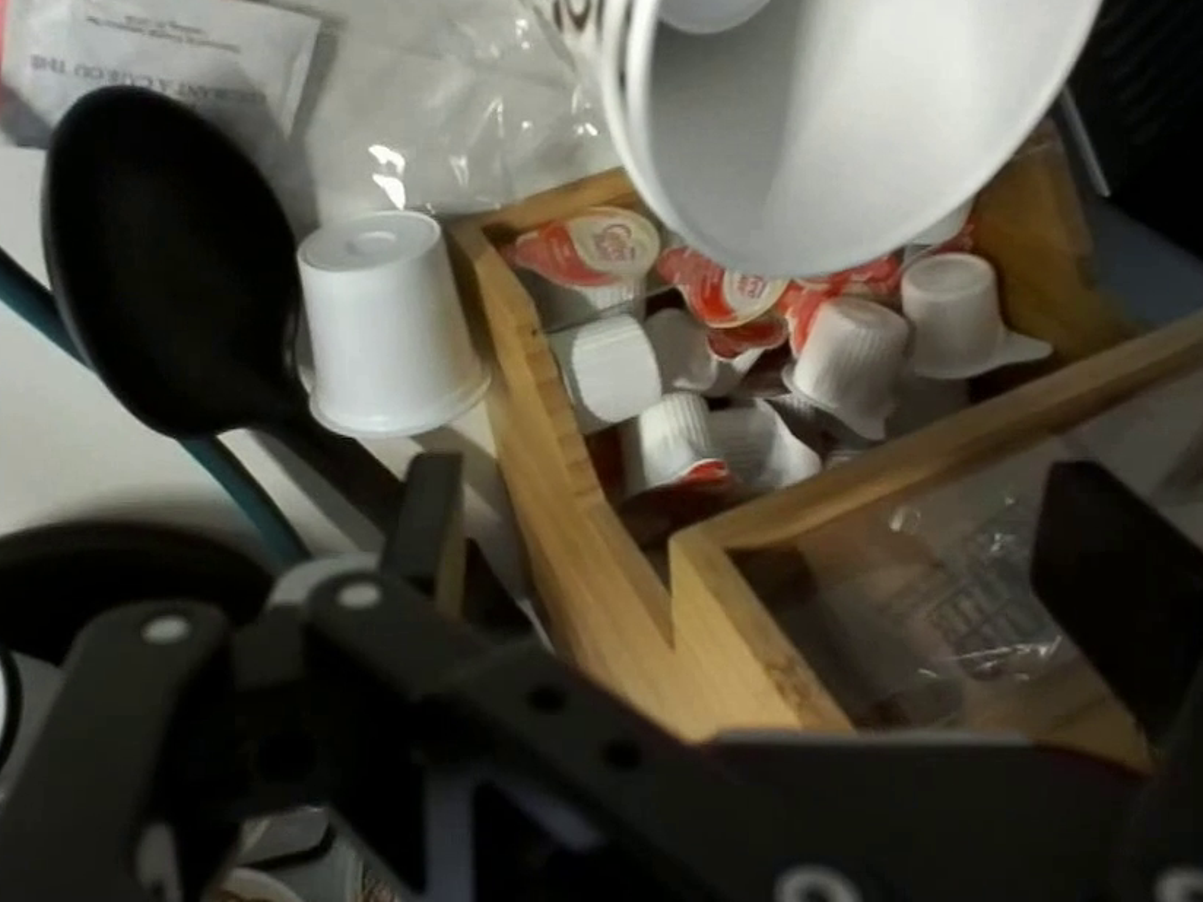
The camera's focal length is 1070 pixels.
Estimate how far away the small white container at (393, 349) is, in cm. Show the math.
Real span ≈ 5.8 cm
Opposite edges: (354, 219), (411, 435)
Span in pixels = √((411 − 354)² + (435 − 219)²) = 223 px
Depth = focal length × real span ÷ span in pixels = 1070 × 5.8 ÷ 223 = 27.8 cm
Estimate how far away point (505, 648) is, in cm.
9.9
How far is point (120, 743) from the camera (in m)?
0.091
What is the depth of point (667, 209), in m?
0.167
